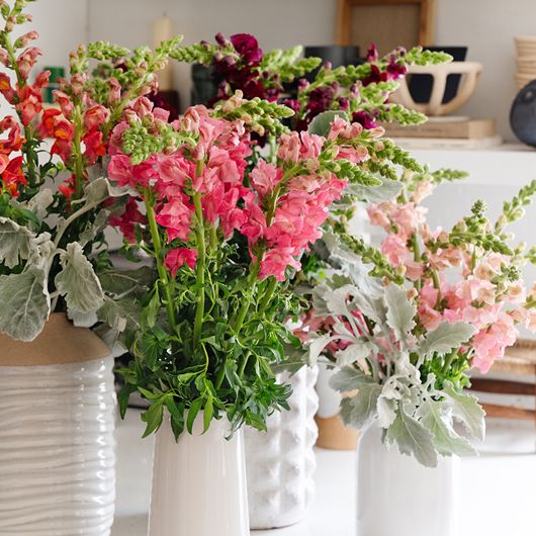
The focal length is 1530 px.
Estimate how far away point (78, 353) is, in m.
1.767
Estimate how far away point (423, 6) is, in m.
3.152
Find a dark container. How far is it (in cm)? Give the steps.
Position in the image: (335, 54)
Endpoints: (303, 51), (362, 60)
Apparent span = sqrt((362 - 303)^2 + (60 - 51)^2) = 60 px
Physical span ≈ 11.6 cm
Depth = focal length * physical span / apparent span = 1530 * 11.6 / 60 = 295.8 cm
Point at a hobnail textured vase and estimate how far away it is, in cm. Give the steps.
Position in the image: (283, 458)
Endpoints: (269, 527), (303, 367)
Apparent span = sqrt((303 - 269)^2 + (527 - 367)^2) = 164 px
Physical span ≈ 21.2 cm
Depth = focal length * physical span / apparent span = 1530 * 21.2 / 164 = 197.8 cm
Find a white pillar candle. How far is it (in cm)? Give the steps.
Position in the image: (158, 38)
Endpoints: (162, 16), (166, 90)
Apparent span = sqrt((166 - 162)^2 + (90 - 16)^2) = 74 px
Physical span ≈ 16.1 cm
Depth = focal length * physical span / apparent span = 1530 * 16.1 / 74 = 332.9 cm
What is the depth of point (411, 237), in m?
1.886
